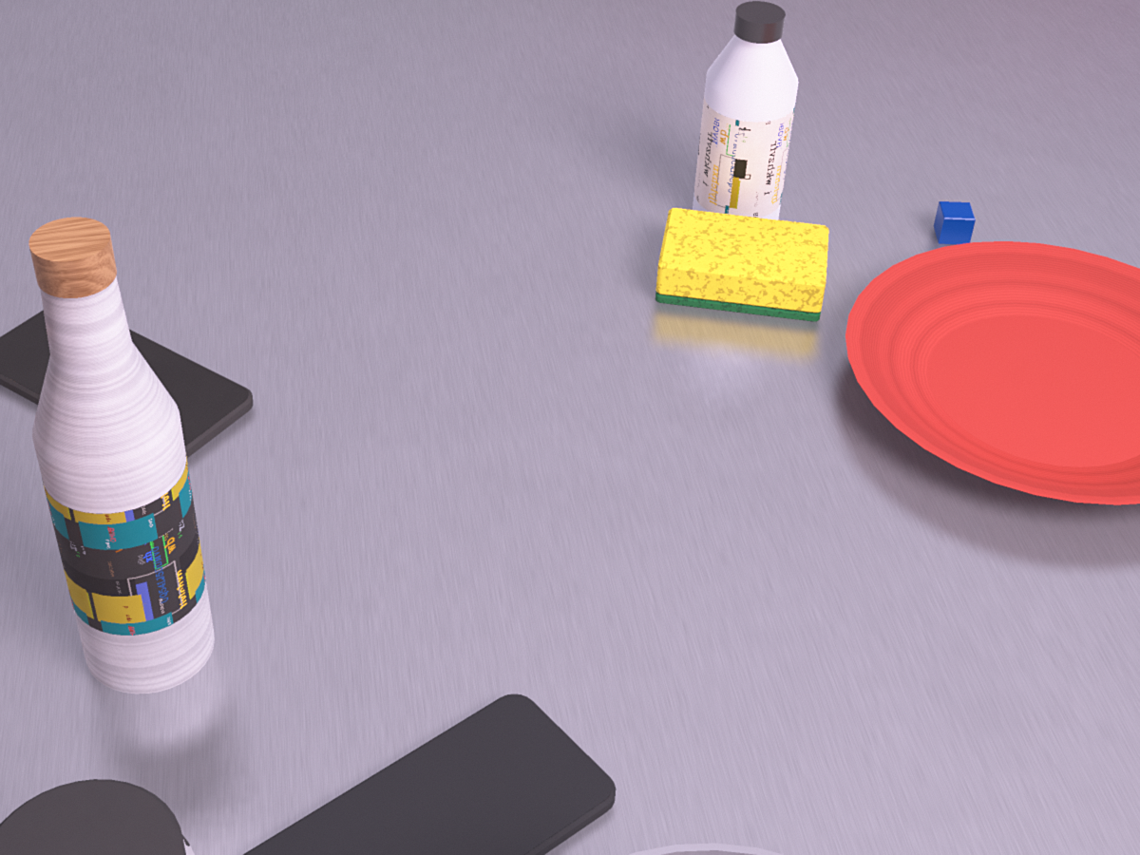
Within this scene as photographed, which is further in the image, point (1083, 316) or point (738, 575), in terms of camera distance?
point (1083, 316)

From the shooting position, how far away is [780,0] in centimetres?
130.3

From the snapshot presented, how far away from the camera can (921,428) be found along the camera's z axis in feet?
2.877

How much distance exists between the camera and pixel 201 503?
2.741 feet

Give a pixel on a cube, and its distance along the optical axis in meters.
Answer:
(954,222), 1.033 meters

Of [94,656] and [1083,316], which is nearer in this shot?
[94,656]

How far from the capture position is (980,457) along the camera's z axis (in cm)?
86.9

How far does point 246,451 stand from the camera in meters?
0.867

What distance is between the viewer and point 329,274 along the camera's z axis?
0.994 metres

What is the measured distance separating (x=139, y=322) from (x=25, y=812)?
0.466 metres

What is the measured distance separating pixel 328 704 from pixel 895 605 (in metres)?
0.282

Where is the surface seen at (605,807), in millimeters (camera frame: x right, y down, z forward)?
(15, 165, 695)

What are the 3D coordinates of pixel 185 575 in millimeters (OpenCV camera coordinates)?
(-170, 65, 711)

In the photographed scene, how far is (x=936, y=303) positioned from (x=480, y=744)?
0.429 meters

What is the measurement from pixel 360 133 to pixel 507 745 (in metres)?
0.547

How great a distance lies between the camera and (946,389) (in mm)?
924

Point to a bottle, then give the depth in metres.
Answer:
[115, 475], 0.652 metres

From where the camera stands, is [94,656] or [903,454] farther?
[903,454]

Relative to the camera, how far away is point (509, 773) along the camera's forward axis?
70.3 cm
